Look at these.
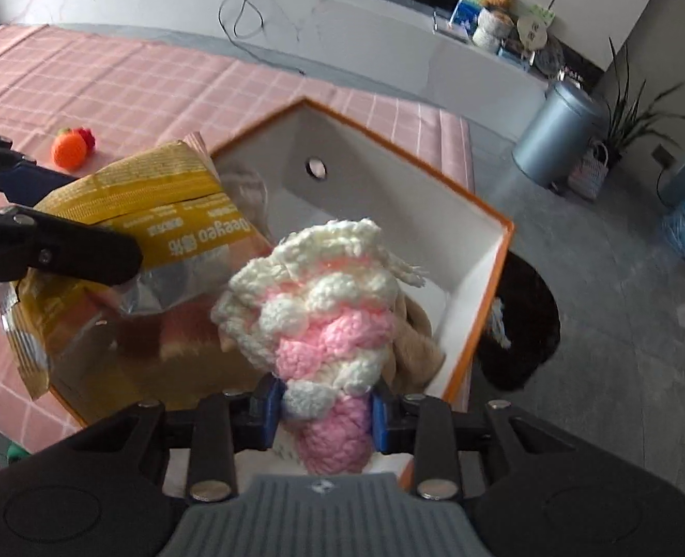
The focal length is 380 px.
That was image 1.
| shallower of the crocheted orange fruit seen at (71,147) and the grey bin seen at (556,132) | The crocheted orange fruit. |
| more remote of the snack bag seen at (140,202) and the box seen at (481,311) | The box. |
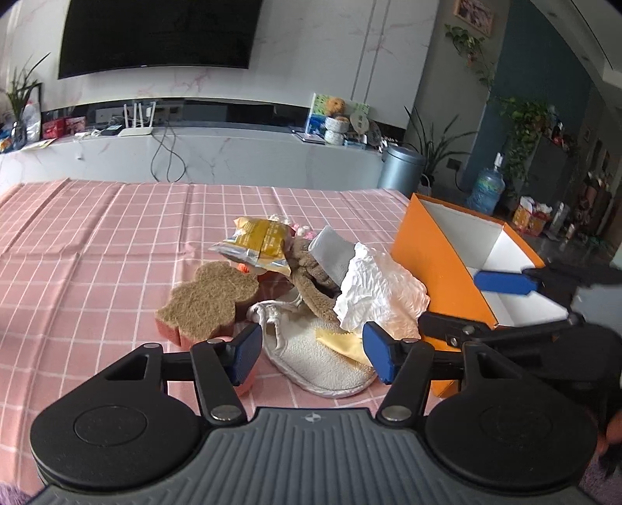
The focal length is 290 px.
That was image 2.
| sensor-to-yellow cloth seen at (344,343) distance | 28.5 cm. |
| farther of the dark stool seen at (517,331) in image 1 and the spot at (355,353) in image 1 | The dark stool seen at (517,331) in image 1. |
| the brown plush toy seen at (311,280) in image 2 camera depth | 32.7 cm. |
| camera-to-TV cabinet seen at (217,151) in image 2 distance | 143.9 cm. |
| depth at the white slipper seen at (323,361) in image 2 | 27.4 cm. |
